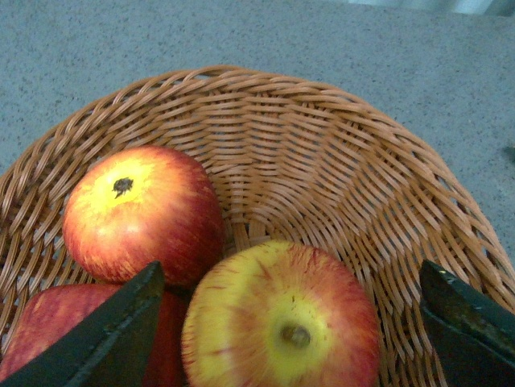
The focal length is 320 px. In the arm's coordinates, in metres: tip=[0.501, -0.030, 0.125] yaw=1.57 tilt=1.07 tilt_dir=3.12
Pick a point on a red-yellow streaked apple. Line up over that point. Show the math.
Red-yellow streaked apple: pixel (282, 323)
Spot straight below the gripper: (277, 284)
Error right in the picture ≈ 0.001 m
Error up in the picture ≈ -0.013 m
Picture right, in the arm's axes = (cos(yaw), sin(yaw)) = (cos(1.57), sin(1.57)) = (0.001, 1.000)
Picture up, in the arm's axes = (-sin(yaw), cos(yaw)) = (-1.000, 0.001)
Move = error right × picture right + error up × picture up = 0.001 × (0.001, 1.000) + (-0.013) × (-1.000, 0.001) = (0.013, 0.001) m
Target = tip + move = (0.501, -0.030) + (0.013, 0.001) = (0.514, -0.029) m
Distance to move = √(0.013² + 0.001²) = 0.013 m
Lined up already (within 0.02 m)? 0.013 < 0.02, so yes
